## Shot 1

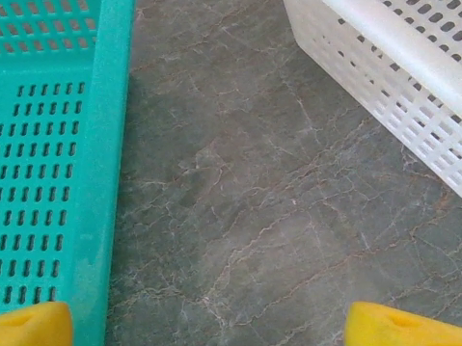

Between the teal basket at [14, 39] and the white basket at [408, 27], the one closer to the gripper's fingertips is the white basket.
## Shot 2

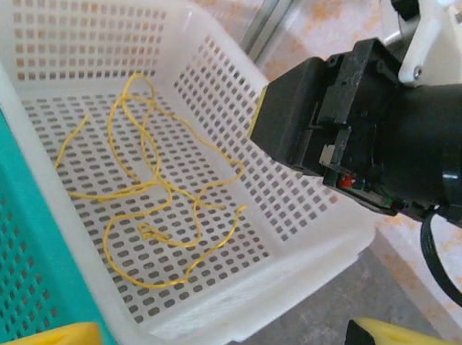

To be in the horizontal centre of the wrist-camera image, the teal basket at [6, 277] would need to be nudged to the right.
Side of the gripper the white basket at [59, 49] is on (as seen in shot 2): left
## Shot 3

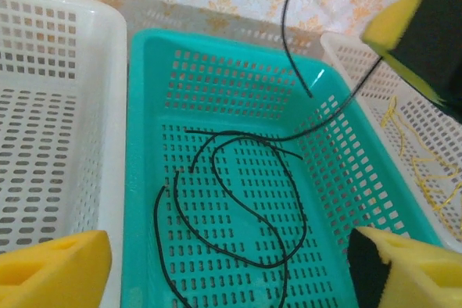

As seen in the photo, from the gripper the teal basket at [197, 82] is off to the left.
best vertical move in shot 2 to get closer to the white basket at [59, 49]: up
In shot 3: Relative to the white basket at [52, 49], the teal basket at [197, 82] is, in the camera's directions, 0.157 m to the right, 0.031 m down and 0.037 m forward.
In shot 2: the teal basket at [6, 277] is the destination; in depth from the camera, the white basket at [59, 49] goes closer
